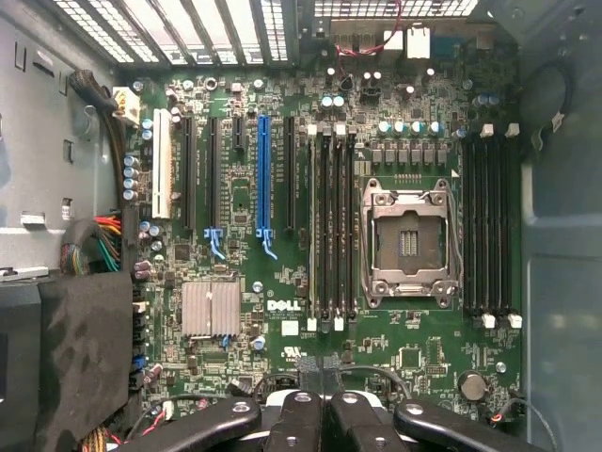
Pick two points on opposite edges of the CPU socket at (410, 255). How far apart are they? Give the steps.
Actual span ≈ 8.4 cm
Endpoints: (410, 190), (410, 296)
Span in pixels = 296 - 190 = 106 px
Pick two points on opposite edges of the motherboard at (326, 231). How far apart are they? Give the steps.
Actual span ≈ 30.6 cm
Endpoints: (139, 233), (518, 230)
Span in pixels = sqrt((518 - 139)^2 + (233 - 230)^2) = 379 px
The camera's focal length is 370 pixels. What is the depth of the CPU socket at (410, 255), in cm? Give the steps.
Depth = focal length * actual span / span in pixels = 370 * 8.4 / 106 = 29.3 cm
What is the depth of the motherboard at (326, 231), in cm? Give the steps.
Depth = focal length * actual span / span in pixels = 370 * 30.6 / 379 = 29.9 cm
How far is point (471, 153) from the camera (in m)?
0.299
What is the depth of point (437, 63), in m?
0.304
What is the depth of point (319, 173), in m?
0.302
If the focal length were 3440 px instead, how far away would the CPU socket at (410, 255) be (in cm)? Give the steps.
Depth = focal length * actual span / span in pixels = 3440 * 8.4 / 106 = 272.6 cm
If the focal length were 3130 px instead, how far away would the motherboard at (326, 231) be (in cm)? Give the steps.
Depth = focal length * actual span / span in pixels = 3130 * 30.6 / 379 = 252.7 cm
